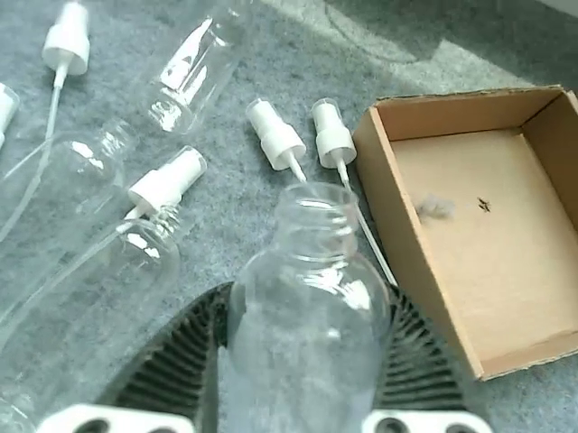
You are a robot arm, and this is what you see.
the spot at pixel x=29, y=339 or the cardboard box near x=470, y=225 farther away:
the cardboard box near x=470, y=225
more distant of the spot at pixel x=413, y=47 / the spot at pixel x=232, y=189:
the spot at pixel x=413, y=47
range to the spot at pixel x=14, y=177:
21 cm
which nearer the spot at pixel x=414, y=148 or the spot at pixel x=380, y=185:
the spot at pixel x=380, y=185
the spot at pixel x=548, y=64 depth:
34 cm
